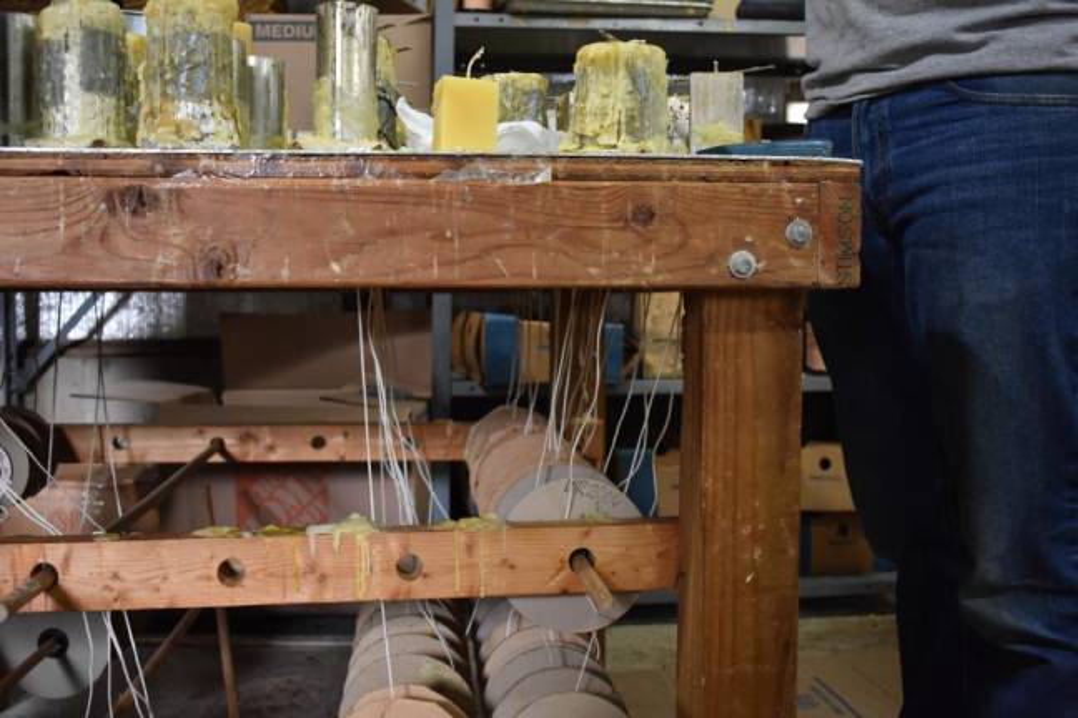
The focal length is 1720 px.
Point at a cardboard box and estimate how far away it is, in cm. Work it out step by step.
Pixel: (276, 497)
Edges: (162, 506), (396, 492)
Size in the image = sqrt((396 - 162)^2 + (506 - 492)^2) = 234 px
Physical size ≈ 40.0 cm
Distance from the camera = focal length * physical size / size in the image = 1720 * 40.0 / 234 = 294.0 cm
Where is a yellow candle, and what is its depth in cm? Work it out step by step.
Pixel: (464, 115)
Edges: (463, 78), (466, 150)
Size in the image = sqrt((466 - 463)^2 + (150 - 78)^2) = 72 px
Physical size ≈ 7.1 cm
Distance from the camera = focal length * physical size / size in the image = 1720 * 7.1 / 72 = 169.6 cm
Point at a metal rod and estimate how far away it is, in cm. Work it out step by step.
Pixel: (165, 487)
Edges: (105, 532), (223, 441)
Size in the image = sqrt((223 - 105)^2 + (532 - 441)^2) = 149 px
Physical size ≈ 20.6 cm
Distance from the camera = focal length * physical size / size in the image = 1720 * 20.6 / 149 = 237.8 cm
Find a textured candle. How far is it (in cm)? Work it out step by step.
Pixel: (619, 98)
Edges: (611, 150), (628, 42)
Size in the image = sqrt((628 - 611)^2 + (150 - 42)^2) = 109 px
Physical size ≈ 11.5 cm
Distance from the camera = focal length * physical size / size in the image = 1720 * 11.5 / 109 = 181.5 cm
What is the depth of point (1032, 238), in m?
1.809
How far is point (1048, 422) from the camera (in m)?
1.818
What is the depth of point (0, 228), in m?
1.569
